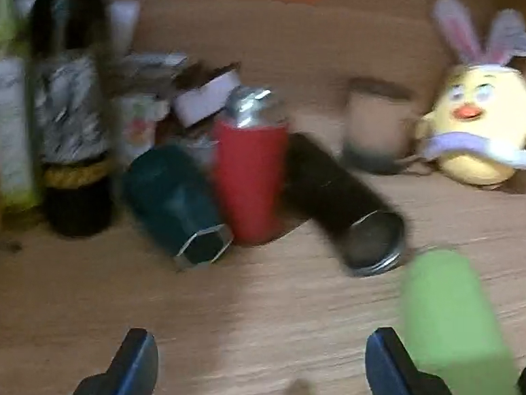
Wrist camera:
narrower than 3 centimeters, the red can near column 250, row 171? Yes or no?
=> no
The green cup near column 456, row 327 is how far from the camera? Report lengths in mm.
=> 188 millimeters
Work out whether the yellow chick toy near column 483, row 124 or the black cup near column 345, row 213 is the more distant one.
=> the yellow chick toy
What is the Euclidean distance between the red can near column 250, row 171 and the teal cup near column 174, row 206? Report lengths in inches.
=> 2.6 inches
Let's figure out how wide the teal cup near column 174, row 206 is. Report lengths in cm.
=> 6.2 centimeters
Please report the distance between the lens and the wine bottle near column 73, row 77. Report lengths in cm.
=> 27.7 centimeters
